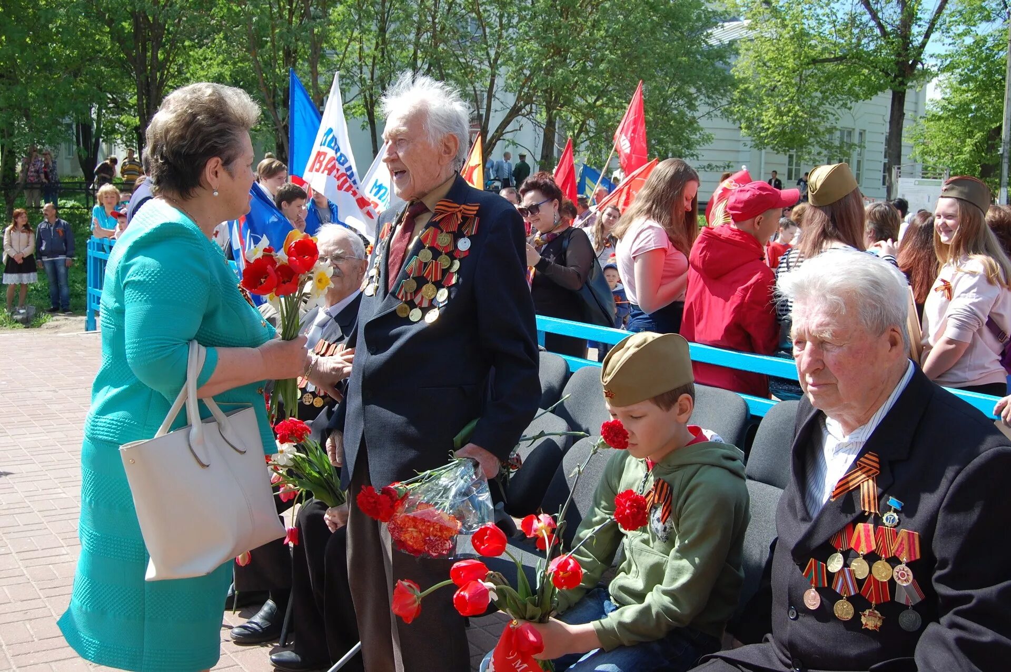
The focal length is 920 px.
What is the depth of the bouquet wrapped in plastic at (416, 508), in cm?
251.6
